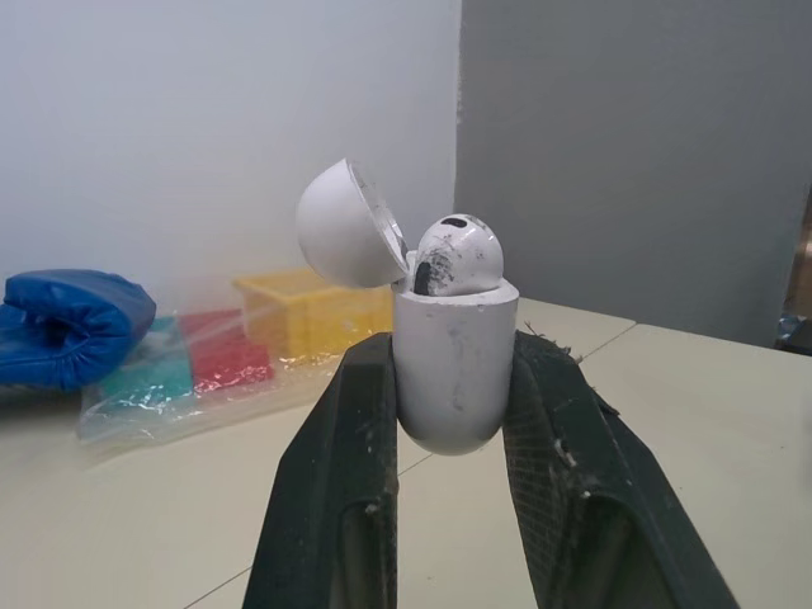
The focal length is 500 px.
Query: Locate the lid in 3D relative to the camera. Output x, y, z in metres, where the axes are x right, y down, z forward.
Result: (-0.009, -0.010, 0.076)
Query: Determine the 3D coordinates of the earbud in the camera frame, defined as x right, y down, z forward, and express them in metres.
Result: (0.008, -0.007, 0.076)
